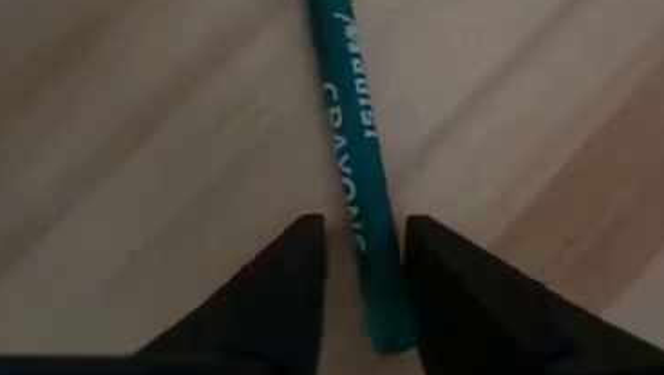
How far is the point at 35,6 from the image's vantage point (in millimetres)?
91

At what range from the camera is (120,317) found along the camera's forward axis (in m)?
0.10

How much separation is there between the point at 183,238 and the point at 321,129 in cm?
2.9

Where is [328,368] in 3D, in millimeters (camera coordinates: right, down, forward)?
(-1, 31, 103)

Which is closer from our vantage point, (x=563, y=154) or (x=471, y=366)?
(x=471, y=366)

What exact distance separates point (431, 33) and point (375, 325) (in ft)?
0.17

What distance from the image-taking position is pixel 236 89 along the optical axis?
0.319ft

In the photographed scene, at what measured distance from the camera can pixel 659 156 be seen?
111 mm

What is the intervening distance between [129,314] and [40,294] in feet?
0.05

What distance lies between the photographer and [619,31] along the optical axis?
10.9 cm

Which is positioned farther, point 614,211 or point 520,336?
point 614,211

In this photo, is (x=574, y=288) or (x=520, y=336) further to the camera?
(x=574, y=288)

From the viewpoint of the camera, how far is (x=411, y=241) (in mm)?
99

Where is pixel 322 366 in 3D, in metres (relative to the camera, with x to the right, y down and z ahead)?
(-0.002, 0.031, 0.103)

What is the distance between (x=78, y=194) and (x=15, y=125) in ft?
0.05

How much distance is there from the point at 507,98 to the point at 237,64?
0.159 feet

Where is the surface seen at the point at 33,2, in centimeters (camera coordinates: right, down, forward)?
(-4.8, -3.0, 9.1)

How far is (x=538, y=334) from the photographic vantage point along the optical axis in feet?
0.21

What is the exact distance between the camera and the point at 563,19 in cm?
10.7

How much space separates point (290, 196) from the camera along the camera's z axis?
10.0 cm

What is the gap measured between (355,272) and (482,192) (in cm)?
2.7
